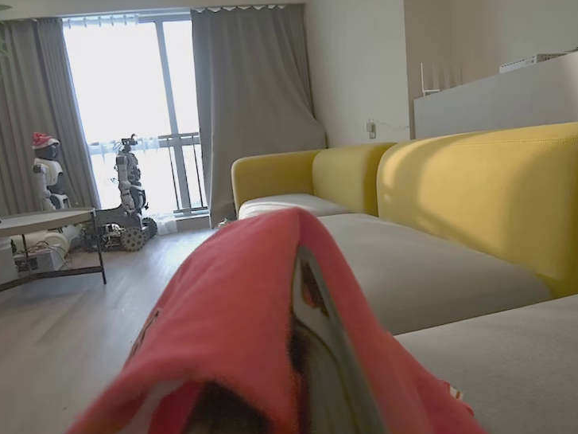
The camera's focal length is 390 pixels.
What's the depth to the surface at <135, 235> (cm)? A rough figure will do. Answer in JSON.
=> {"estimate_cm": 328}
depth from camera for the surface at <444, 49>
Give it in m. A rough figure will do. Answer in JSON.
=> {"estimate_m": 2.08}
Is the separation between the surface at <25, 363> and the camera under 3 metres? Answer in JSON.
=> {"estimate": true}
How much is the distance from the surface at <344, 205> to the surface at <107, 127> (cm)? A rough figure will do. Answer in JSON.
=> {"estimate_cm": 259}
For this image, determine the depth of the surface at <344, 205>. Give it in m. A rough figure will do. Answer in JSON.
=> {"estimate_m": 2.28}
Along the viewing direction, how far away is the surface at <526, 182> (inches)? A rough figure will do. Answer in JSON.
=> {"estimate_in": 38}
